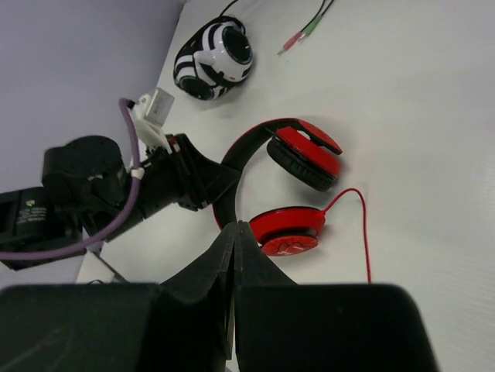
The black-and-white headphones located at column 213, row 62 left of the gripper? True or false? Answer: true
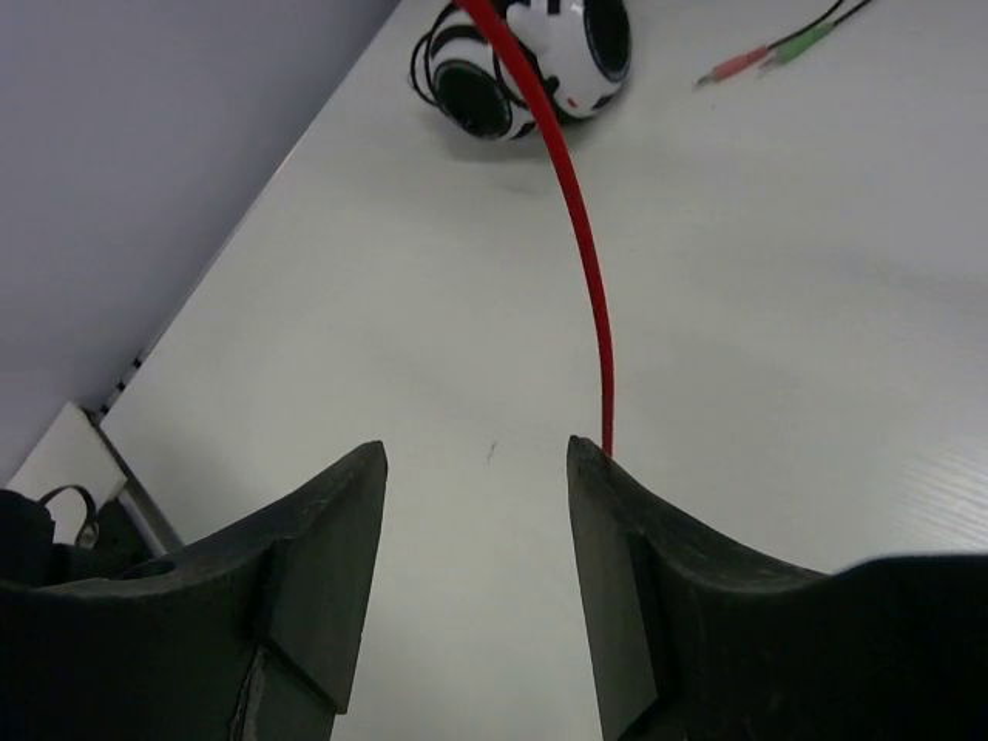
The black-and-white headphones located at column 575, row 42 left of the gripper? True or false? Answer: false
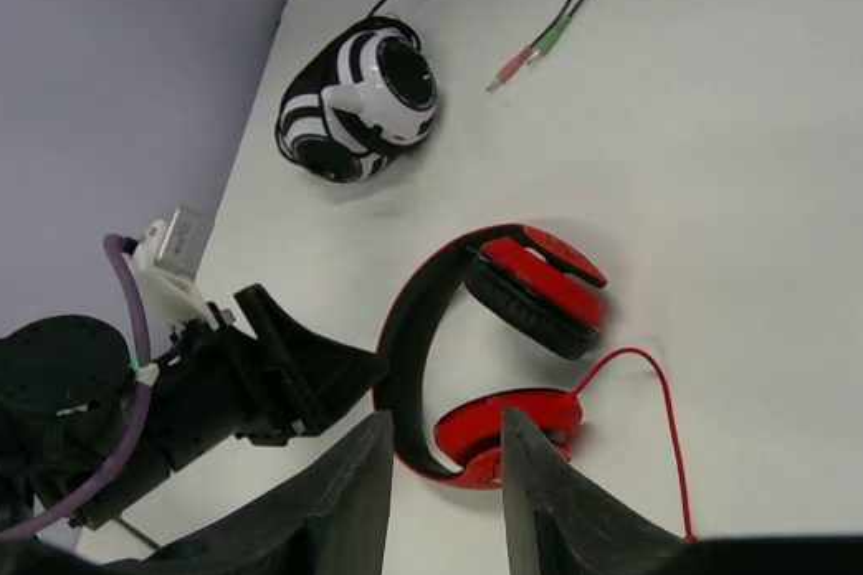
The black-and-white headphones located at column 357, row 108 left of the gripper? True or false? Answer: true
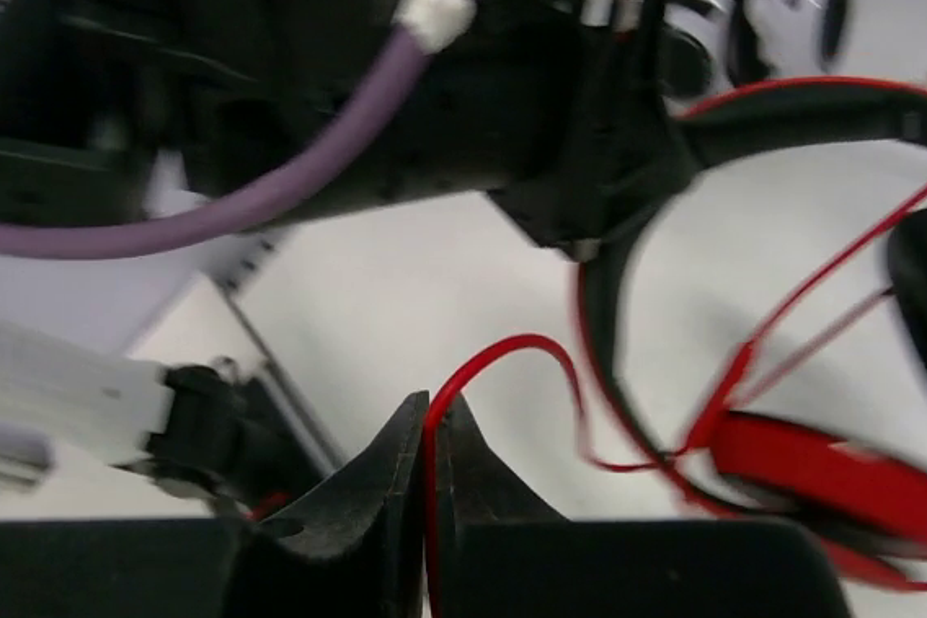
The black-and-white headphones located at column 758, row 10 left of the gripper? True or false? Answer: false
